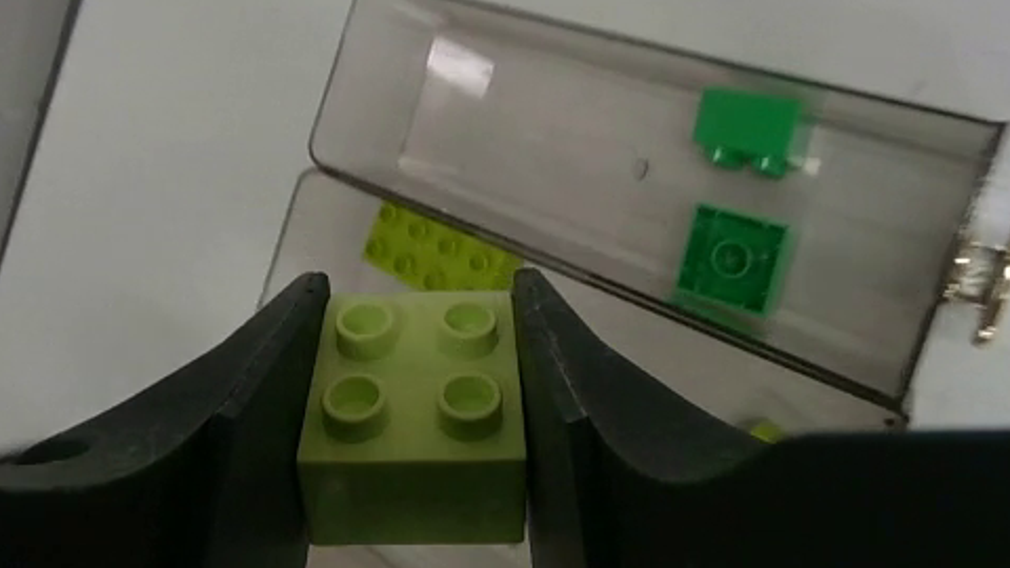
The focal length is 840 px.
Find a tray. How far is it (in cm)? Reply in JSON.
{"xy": [327, 123], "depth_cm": 33.2}
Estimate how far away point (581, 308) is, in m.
0.326
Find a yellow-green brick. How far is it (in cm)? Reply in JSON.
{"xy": [417, 411], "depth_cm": 11.4}
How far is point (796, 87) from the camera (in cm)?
28.3
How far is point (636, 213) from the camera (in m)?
0.319
